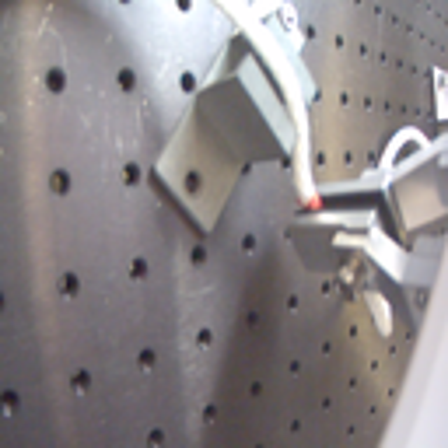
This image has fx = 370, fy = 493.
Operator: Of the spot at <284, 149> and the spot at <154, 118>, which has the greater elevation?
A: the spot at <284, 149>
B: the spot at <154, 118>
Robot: A
